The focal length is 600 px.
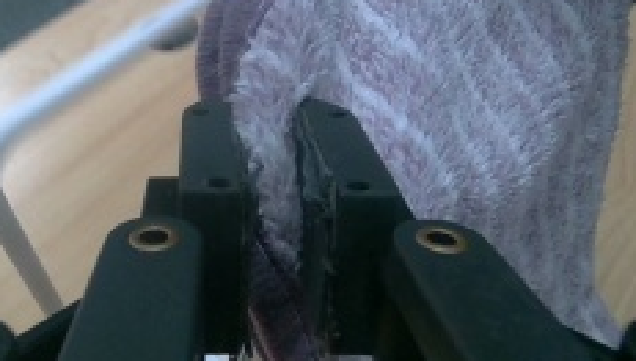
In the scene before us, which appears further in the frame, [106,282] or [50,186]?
[50,186]

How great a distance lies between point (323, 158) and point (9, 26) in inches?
62.66

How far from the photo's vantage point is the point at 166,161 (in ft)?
1.208

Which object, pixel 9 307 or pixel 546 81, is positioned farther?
pixel 9 307

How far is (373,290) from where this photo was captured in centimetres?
8.0

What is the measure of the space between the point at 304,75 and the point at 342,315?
4.2 cm

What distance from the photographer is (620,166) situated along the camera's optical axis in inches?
15.51

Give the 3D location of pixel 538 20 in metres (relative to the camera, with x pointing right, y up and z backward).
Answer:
(0.054, 0.040, -0.157)

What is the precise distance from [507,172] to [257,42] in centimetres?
8.3

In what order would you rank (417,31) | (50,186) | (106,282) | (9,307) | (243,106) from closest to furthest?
(106,282), (243,106), (417,31), (9,307), (50,186)

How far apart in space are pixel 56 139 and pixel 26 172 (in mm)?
31

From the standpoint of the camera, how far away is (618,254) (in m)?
0.353

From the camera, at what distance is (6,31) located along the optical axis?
1.401 m

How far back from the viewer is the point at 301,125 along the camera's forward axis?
96 millimetres

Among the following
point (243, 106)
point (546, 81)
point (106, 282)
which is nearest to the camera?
point (106, 282)

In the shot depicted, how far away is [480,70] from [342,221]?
87 millimetres

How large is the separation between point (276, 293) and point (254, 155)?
0.021 m

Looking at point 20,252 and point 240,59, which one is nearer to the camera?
point 240,59

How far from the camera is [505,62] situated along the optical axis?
154 millimetres

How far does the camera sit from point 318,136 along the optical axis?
0.295 feet

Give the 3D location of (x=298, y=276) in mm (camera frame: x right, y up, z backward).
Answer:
(-3, -15, -92)

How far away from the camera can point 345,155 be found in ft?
0.278

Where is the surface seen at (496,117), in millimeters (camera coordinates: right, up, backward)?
(43, 16, -154)
